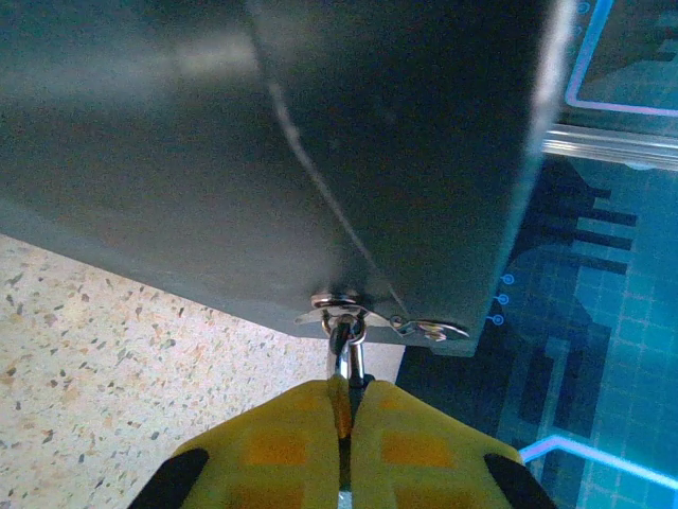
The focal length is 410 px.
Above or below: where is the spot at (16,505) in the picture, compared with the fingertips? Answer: In the picture, the spot at (16,505) is below the fingertips.
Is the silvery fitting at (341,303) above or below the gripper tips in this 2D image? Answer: The silvery fitting at (341,303) appears above the gripper tips in the 2D image.
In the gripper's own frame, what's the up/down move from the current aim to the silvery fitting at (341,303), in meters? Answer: About 0.02 m up.
